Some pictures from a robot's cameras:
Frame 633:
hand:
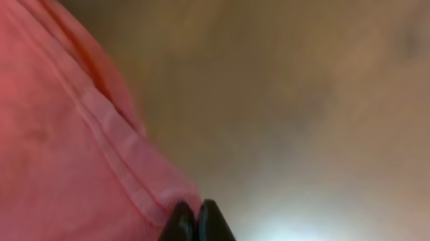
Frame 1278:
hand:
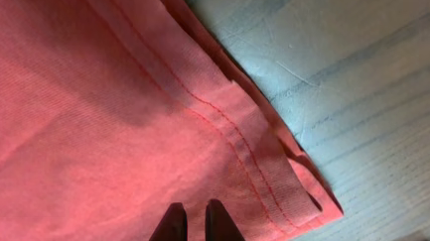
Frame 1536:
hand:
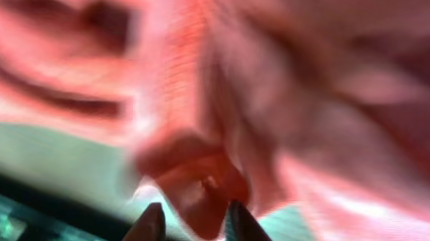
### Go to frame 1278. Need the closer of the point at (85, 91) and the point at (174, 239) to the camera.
point at (174, 239)

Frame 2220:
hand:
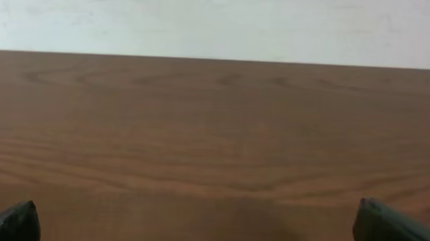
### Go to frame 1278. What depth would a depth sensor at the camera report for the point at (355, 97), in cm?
14.6

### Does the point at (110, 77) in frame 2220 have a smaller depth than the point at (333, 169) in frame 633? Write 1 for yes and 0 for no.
0

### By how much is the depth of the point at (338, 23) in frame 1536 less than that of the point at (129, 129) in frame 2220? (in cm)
31.3

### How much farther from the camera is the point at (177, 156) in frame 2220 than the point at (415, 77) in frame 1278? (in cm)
22.5

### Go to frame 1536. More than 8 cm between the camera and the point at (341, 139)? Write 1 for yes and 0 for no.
1

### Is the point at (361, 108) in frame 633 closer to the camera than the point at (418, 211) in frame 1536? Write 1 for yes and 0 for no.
0

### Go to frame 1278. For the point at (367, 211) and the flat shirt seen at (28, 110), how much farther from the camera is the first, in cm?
7.3

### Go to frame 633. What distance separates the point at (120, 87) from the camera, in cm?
38.2

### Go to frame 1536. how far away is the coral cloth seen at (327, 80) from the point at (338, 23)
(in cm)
1.9

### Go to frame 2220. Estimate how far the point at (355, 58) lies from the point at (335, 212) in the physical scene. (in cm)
33.5

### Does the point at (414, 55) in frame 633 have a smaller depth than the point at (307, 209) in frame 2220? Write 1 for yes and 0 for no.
0

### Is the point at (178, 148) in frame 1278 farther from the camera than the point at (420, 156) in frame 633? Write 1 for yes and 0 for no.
0

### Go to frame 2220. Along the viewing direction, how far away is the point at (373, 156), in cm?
39.2

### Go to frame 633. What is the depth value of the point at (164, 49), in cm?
38.6

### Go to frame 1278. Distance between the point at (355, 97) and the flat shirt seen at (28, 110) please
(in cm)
13.9

